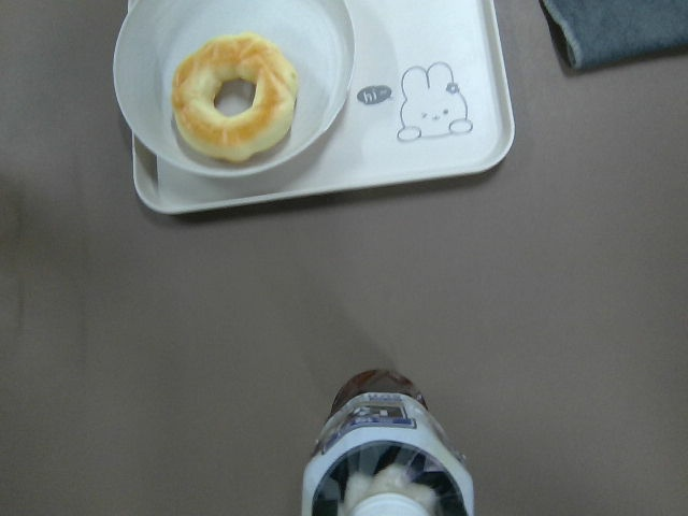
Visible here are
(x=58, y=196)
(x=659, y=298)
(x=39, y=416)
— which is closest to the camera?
(x=659, y=298)

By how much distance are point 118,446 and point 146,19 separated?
0.355 metres

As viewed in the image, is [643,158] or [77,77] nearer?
[643,158]

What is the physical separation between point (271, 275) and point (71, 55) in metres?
0.291

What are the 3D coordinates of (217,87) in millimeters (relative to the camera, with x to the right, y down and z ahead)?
(-104, -137, 404)

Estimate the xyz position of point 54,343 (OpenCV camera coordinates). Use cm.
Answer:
(-24.8, 7.4, 42.2)

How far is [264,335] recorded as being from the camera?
40.6cm

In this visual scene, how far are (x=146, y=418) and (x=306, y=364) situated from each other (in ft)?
0.455

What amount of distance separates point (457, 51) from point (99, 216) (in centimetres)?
34.2

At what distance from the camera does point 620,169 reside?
0.403 metres

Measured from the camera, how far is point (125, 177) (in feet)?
1.437

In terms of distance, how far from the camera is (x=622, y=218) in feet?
1.304

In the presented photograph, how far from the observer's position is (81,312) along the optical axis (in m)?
0.424

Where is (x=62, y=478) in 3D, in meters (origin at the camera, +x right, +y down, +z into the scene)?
(-0.230, 0.182, 0.404)

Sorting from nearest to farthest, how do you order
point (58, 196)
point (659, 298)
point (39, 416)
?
point (659, 298)
point (39, 416)
point (58, 196)

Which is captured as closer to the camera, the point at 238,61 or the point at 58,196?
the point at 238,61

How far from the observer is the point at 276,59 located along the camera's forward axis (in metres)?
0.387

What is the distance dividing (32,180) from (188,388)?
239 millimetres

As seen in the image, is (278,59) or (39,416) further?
(39,416)

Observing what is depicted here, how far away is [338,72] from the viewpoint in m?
0.411

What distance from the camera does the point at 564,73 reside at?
41.7 centimetres

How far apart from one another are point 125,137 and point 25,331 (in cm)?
18.9

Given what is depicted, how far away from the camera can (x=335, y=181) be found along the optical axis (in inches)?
16.23
